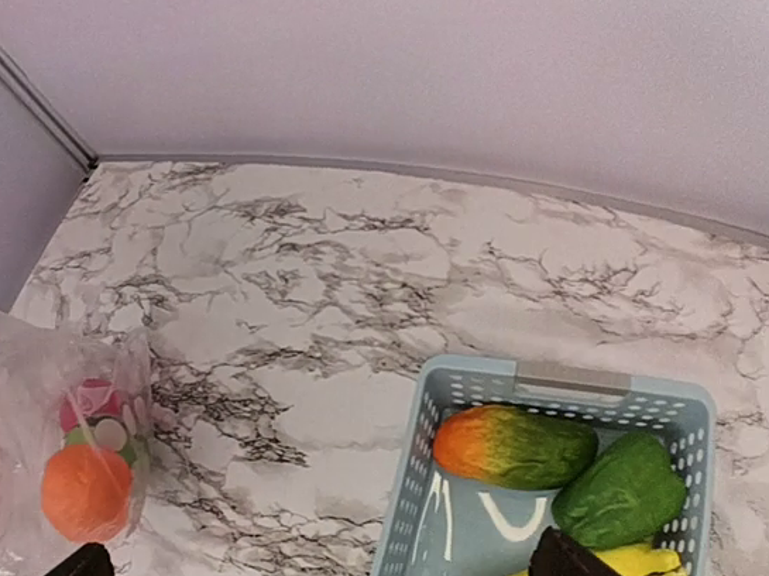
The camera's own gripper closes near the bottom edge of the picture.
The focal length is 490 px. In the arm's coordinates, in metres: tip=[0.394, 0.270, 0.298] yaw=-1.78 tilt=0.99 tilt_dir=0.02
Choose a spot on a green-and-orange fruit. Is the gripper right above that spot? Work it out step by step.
Green-and-orange fruit: pixel (512, 448)
Going straight down, the gripper lands at: (440, 565)
Gap right in the image: about 0.061 m
Gap up in the image: about 0.073 m
Image right, in the arm's axes = (cos(yaw), sin(yaw)) = (cos(-1.78), sin(-1.78)) = (-0.208, -0.978)
Image up, in the arm's axes = (-sin(yaw), cos(yaw)) = (0.978, -0.208)
Move = gap right * image right + gap up * image up = 0.061 * (-0.208, -0.978) + 0.073 * (0.978, -0.208) = (0.059, -0.075) m
Goal = tip + move = (0.394, 0.270) + (0.059, -0.075) = (0.453, 0.195) m
Length of the move = sqrt(0.059^2 + (-0.075)^2) = 0.095 m
Lined up (within 0.02 m)? 0.095 >= 0.02, so no
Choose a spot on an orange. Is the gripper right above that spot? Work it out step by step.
Orange: pixel (86, 486)
Going straight down, the gripper lands at: (440, 565)
Gap right in the image: about -0.219 m
Gap up in the image: about 0.050 m
Image right, in the arm's axes = (cos(yaw), sin(yaw)) = (cos(-1.78), sin(-1.78)) = (-0.208, -0.978)
Image up, in the arm's axes = (-sin(yaw), cos(yaw)) = (0.978, -0.208)
Move = gap right * image right + gap up * image up = -0.219 * (-0.208, -0.978) + 0.050 * (0.978, -0.208) = (0.094, 0.204) m
Goal = tip + move = (0.394, 0.270) + (0.094, 0.204) = (0.488, 0.474) m
Length of the move = sqrt(0.094^2 + 0.204^2) = 0.225 m
Lined up (within 0.02 m)? 0.225 >= 0.02, so no
